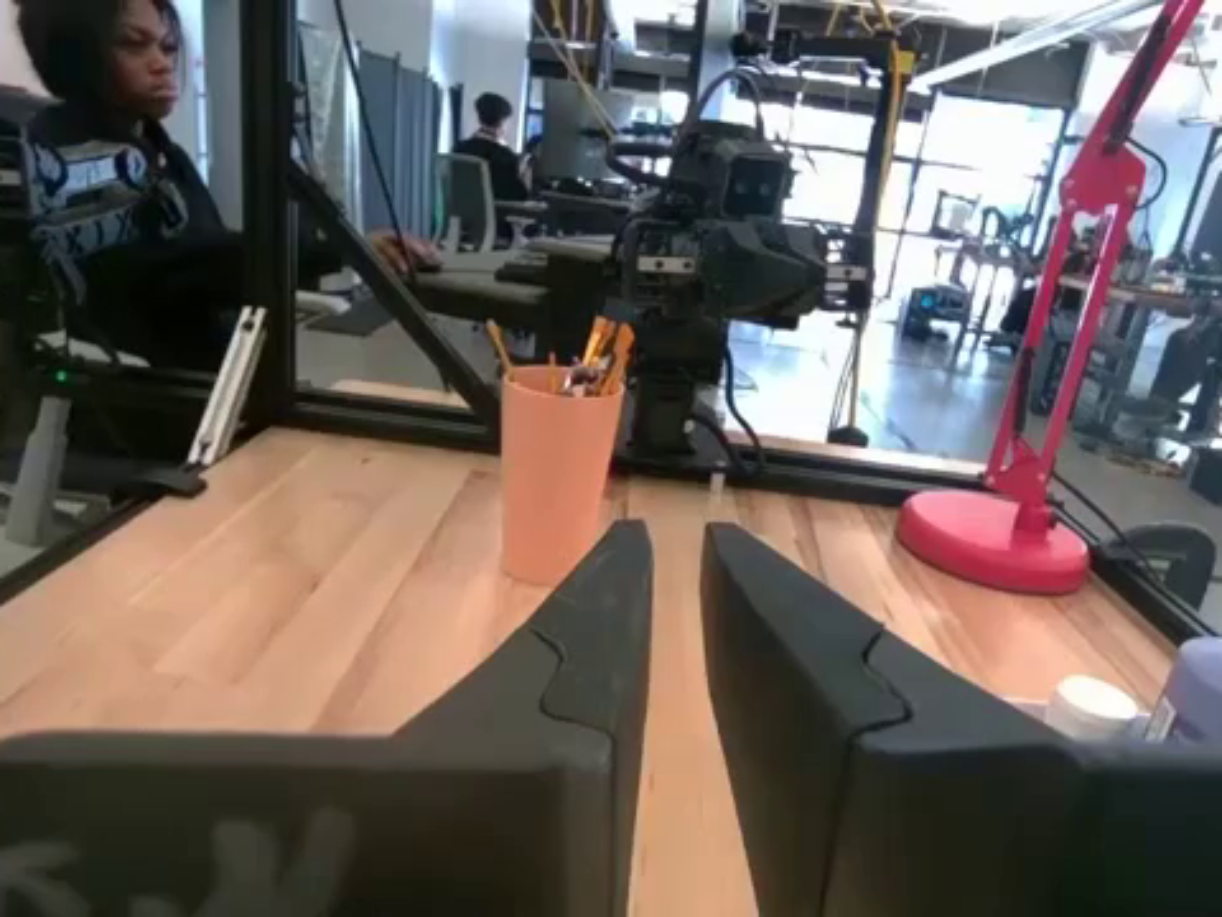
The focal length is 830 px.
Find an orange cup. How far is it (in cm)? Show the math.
Pixel: (556, 424)
Endpoints: (502, 476), (607, 476)
Size in the image = 607 - 502 = 105 px
Real size ≈ 6.6 cm
Distance from the camera = focal length · real size / size in the image = 830 · 6.6 / 105 = 52.2 cm
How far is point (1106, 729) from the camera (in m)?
0.28
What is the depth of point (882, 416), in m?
4.17
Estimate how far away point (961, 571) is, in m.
0.62
